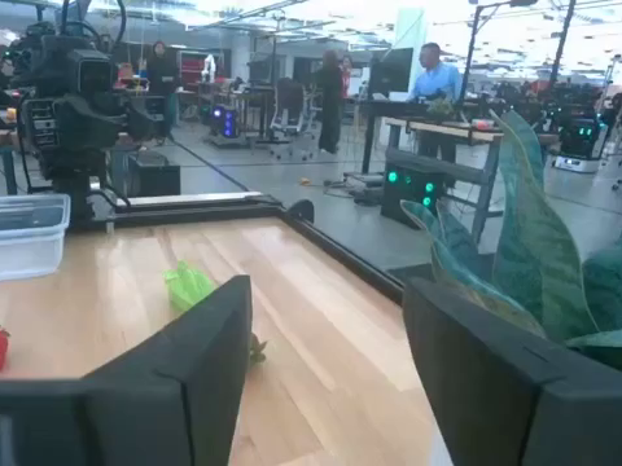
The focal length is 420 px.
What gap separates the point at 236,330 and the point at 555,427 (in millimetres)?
54

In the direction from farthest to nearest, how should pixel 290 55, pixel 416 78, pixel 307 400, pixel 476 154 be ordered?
pixel 290 55
pixel 416 78
pixel 476 154
pixel 307 400

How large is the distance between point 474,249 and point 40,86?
1.924ft

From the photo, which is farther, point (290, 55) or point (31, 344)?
point (290, 55)

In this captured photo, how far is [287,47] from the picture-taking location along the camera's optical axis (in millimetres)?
5049

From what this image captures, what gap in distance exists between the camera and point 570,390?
0.194 feet

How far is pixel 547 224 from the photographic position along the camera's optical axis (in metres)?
0.194

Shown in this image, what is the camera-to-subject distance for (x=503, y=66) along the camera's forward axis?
4283 millimetres

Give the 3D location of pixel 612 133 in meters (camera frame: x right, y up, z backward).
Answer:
(2.878, 0.951, -4.226)

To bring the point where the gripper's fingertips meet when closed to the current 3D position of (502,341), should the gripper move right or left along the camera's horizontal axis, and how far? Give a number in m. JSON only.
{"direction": "right", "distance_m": 0.030}

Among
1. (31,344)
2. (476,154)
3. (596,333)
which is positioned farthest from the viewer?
(476,154)

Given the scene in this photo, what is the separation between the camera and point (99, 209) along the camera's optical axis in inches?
28.13

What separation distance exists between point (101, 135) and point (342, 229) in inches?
119.48

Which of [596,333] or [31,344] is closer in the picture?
[596,333]

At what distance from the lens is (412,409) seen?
361 mm

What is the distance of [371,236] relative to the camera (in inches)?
134.40

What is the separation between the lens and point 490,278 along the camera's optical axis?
0.243 m

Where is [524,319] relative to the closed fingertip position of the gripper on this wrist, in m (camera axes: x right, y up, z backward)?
(0.080, -0.016, -0.059)

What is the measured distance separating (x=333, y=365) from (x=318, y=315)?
3.70 inches

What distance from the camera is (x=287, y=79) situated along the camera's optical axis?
16.657 feet

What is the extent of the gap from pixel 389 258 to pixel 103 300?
2.641 m

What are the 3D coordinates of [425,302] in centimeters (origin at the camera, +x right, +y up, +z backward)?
(2.4, -1.5, -9.3)

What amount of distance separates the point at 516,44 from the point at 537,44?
0.604ft

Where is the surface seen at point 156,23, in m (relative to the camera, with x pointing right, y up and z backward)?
(-1.809, 2.443, -4.760)

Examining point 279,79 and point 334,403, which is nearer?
point 334,403

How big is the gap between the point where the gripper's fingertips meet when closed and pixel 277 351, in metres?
0.329

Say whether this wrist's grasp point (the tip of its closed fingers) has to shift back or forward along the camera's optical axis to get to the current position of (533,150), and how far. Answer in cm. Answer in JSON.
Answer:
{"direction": "forward", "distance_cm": 15.4}
